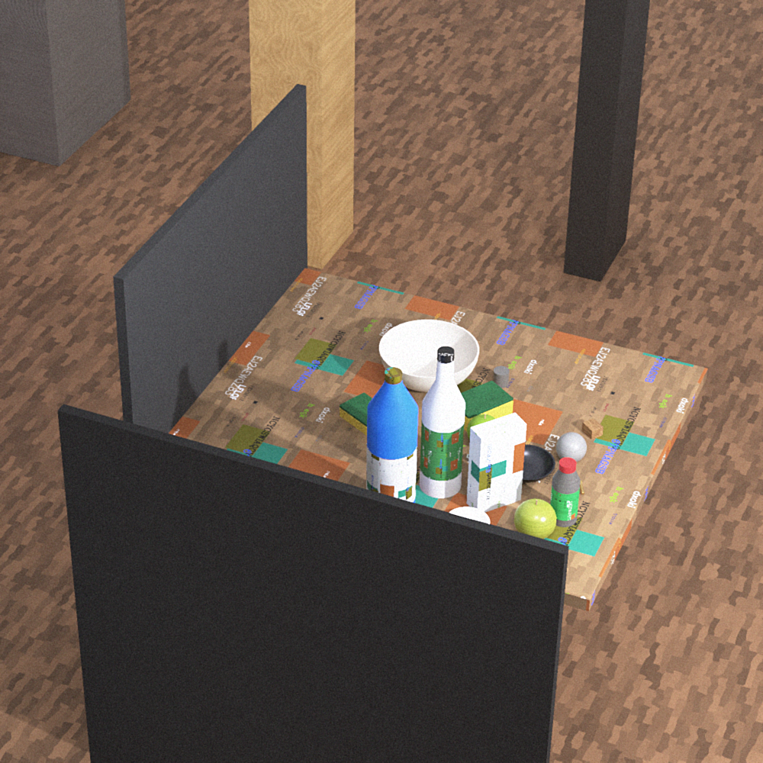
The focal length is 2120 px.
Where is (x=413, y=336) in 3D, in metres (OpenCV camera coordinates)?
(0.062, -0.088, 4.170)

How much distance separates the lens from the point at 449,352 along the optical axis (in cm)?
368.1

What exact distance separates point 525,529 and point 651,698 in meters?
1.039

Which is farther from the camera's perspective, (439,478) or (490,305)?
(490,305)

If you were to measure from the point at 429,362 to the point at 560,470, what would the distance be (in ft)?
1.741

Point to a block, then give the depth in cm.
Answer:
(592, 429), 397.1 cm

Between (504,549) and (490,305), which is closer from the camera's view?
(504,549)

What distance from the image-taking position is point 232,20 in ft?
23.430

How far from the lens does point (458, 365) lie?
413.9 centimetres

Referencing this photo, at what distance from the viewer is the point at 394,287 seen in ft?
19.233

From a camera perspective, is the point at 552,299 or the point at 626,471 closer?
the point at 626,471

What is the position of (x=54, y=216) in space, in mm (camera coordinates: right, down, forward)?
(-946, -478, 6129)

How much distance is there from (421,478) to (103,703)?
73.6cm

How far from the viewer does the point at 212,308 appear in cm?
402.4

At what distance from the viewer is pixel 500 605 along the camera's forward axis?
11.165ft

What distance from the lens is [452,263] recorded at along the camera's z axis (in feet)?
19.563

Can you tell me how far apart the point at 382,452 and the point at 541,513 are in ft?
0.983

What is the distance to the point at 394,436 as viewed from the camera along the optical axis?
3643mm
